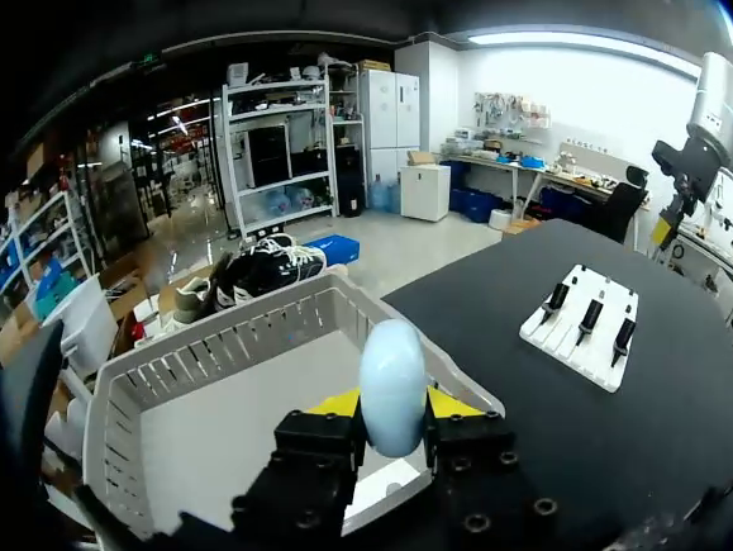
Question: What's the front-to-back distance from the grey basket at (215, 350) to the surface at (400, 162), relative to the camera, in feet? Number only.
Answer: 10.1

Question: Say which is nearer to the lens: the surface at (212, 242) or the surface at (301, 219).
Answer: surface at (212, 242)

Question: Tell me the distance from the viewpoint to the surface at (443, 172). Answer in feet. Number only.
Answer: 8.7

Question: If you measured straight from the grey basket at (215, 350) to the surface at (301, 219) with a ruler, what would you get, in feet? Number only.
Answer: 10.4

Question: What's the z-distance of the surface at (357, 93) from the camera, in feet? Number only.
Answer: 9.2

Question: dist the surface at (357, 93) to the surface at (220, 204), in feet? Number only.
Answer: 7.3

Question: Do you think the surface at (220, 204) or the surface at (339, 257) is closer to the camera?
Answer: surface at (339, 257)

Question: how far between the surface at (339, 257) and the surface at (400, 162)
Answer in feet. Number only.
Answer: 8.0

